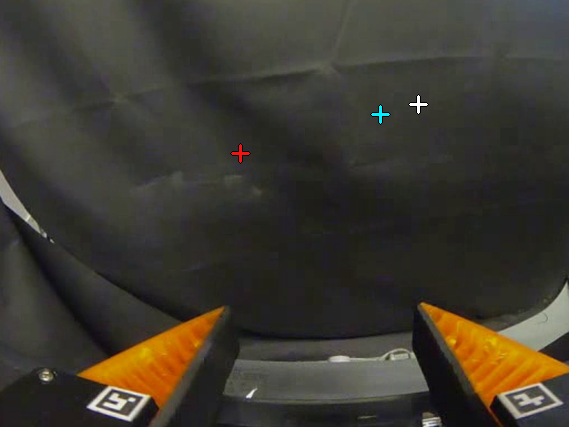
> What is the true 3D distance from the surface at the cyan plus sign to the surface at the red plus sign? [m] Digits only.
0.243
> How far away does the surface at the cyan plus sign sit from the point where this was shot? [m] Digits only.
0.555
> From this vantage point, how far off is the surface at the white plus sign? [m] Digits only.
0.543
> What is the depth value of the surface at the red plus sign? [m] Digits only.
0.588
